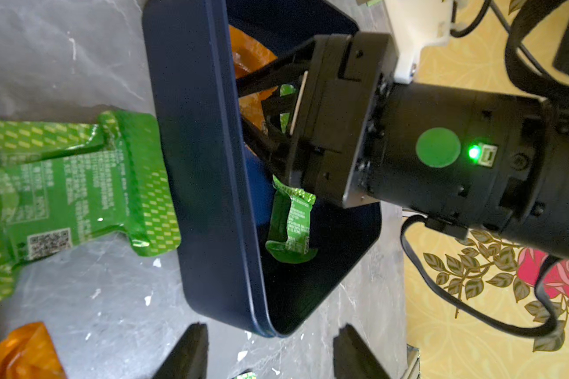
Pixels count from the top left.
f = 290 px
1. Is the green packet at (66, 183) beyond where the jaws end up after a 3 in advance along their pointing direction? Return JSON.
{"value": false}
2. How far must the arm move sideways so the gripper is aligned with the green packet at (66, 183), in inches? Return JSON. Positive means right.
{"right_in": -3.1}
